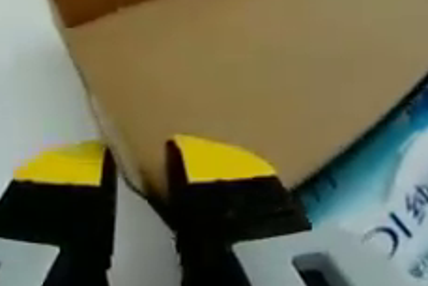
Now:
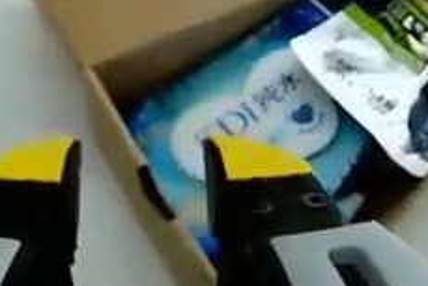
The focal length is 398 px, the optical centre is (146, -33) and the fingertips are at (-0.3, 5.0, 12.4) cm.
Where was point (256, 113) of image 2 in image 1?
[409, 225]
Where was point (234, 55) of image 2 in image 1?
[382, 138]
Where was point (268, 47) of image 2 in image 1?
[419, 122]
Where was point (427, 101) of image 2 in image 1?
out of view
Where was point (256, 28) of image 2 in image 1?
[410, 98]
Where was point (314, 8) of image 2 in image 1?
out of view
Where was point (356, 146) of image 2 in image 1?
out of view
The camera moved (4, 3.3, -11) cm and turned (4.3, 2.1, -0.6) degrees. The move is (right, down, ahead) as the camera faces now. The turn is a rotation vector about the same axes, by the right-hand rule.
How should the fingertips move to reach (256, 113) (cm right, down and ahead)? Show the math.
Same point in image 1: (409, 225)
Lens distortion: too large to triangulate
Estimated depth ≈ 21.9 cm
Right of the camera ≈ 6.6 cm
Down from the camera ≈ 8.6 cm
From the fingertips = (right, down, depth) − fingertips = (6.6, 8.6, 21.9) − (-0.3, 5.0, 12.4) = (6.9, 3.6, 9.5) cm
Is that point where the fingertips would close? no
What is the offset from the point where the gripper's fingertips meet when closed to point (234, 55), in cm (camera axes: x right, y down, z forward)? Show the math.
Same point in image 1: (382, 138)
Lens distortion: too large to triangulate
Estimated depth ≈ 25.0 cm
Right of the camera ≈ 5.7 cm
Down from the camera ≈ 5.7 cm
From the fingertips = (right, down, depth) − fingertips = (5.7, 5.7, 25.0) − (-0.3, 5.0, 12.4) = (6.0, 0.7, 12.6) cm
Is that point where the fingertips would close? no
